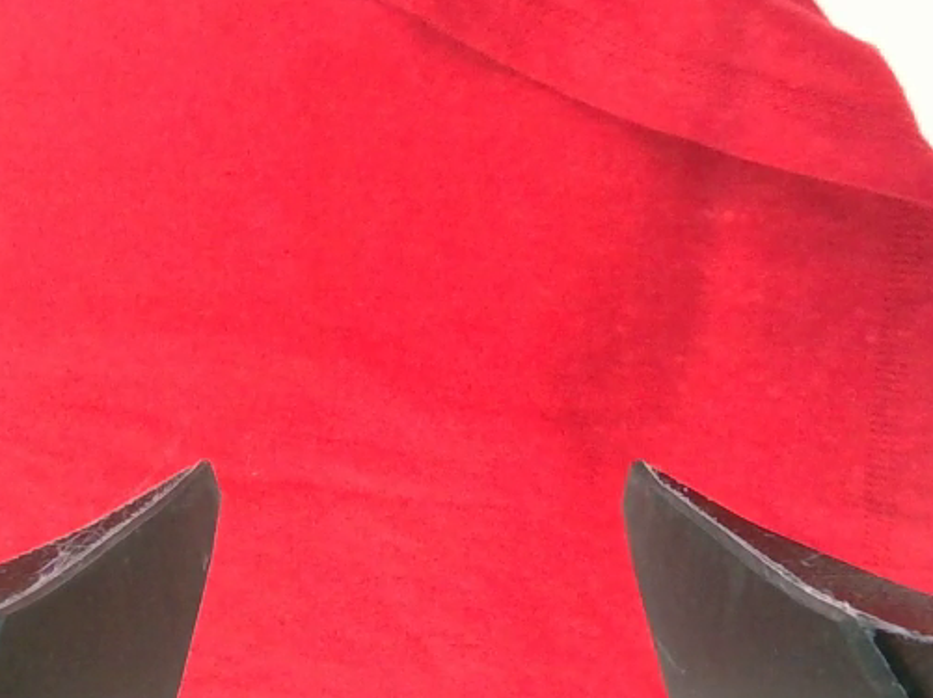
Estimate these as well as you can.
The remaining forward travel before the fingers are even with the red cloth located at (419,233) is fourteen centimetres.
